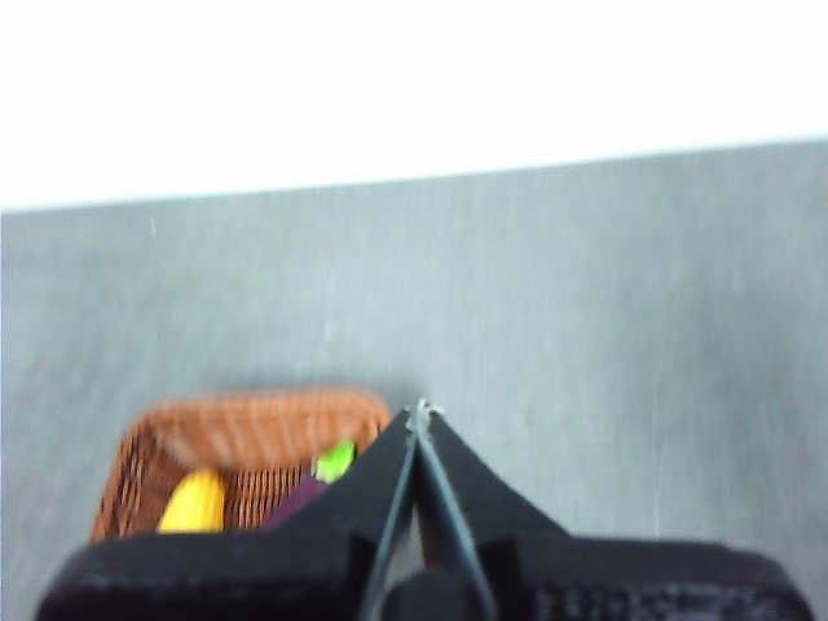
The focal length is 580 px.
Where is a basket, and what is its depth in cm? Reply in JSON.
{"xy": [260, 439], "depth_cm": 43.1}
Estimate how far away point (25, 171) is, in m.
0.621
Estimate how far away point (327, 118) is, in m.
0.563
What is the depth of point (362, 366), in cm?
49.5
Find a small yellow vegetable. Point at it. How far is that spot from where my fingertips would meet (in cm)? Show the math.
Where the fingertips would meet: pixel (423, 421), depth ~ 13.4 cm
Small yellow vegetable: pixel (194, 510), depth ~ 39.1 cm
Ahead = object depth - fingertip depth = 39.1 - 13.4 = 25.7 cm
Right of the fingertips ~ -15.3 cm
Down from the fingertips ~ 10.9 cm
Total distance = sqrt(ahead**2 + right**2 + down**2) = sqrt(25.7**2 + (-15.3)**2 + 10.9**2) = 31.8 cm
